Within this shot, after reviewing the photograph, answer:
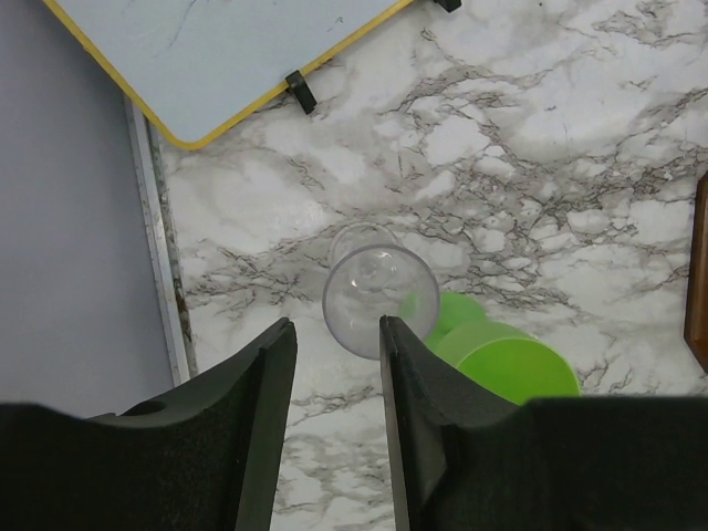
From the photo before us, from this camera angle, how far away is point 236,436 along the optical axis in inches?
2.95

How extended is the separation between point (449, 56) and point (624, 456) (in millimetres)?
410

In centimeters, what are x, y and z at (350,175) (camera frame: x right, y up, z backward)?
(-0.7, 8.7, -39.3)

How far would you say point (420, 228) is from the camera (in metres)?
0.400

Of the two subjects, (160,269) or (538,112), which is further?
(160,269)

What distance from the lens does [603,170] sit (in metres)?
0.395

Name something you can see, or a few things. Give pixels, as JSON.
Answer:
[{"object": "wine glass", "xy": [371, 297]}]

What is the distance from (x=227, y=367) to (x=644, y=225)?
0.430 metres

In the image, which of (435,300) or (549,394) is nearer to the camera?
(435,300)

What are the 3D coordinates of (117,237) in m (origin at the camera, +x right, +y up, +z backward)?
(-0.210, 0.030, -0.376)

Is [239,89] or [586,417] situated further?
[239,89]

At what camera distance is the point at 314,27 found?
1.114 ft

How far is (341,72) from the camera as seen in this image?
1.254ft

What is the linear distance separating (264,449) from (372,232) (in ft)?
1.032

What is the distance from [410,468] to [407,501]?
11 mm

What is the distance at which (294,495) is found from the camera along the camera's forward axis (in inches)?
16.95

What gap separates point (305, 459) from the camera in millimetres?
426

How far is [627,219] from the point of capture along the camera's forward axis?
1.315 ft
